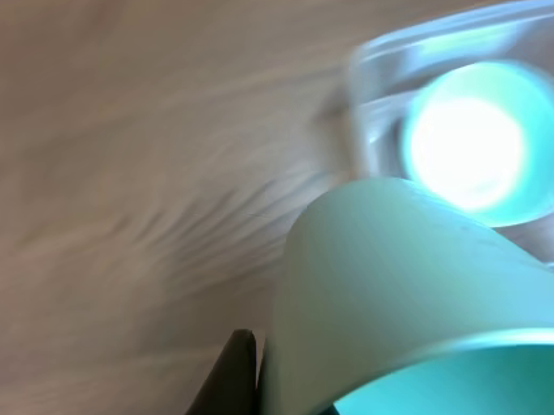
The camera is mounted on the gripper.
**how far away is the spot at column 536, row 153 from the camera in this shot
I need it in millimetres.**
around 327 millimetres

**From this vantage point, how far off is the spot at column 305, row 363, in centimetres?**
around 6.7 centimetres

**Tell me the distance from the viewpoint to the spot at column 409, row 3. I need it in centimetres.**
around 38.8 centimetres

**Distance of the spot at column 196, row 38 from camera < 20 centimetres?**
no

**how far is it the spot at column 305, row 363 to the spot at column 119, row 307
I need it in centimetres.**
around 33.4 centimetres

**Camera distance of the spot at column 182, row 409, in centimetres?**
around 35.6 centimetres

